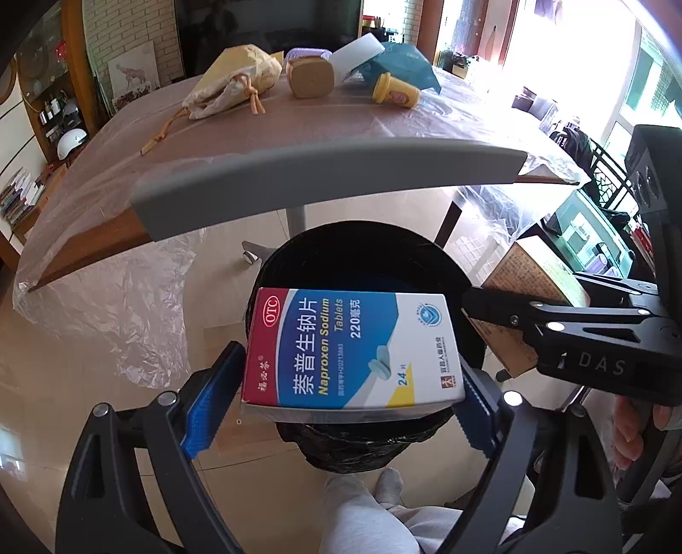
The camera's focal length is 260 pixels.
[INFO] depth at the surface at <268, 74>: 20.2 centimeters
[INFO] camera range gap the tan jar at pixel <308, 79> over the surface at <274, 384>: 12.8 centimeters
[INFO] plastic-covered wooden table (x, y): <298, 127>
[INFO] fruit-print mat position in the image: not found
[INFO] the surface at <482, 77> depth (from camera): 160.4 centimeters
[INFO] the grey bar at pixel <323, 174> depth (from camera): 13.9 centimeters
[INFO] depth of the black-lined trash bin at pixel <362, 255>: 30.4 centimeters
